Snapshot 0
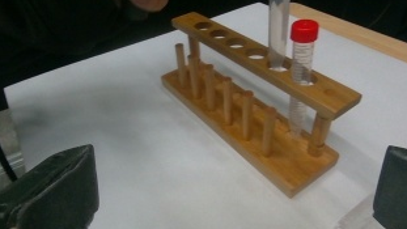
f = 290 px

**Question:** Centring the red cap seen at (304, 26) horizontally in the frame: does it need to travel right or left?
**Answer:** left

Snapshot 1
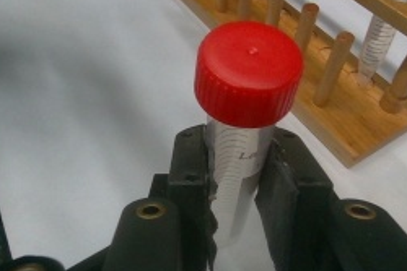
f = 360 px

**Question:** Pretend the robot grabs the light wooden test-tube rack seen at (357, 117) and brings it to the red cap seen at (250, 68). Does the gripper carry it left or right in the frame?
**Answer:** left

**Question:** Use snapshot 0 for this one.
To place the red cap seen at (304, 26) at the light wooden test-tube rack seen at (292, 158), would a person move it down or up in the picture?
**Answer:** down

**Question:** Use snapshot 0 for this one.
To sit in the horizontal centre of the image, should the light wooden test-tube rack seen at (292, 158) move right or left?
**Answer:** left

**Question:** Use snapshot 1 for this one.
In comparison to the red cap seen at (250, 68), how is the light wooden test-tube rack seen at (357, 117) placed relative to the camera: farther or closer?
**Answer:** farther

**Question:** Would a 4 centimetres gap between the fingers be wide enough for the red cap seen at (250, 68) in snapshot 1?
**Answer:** yes

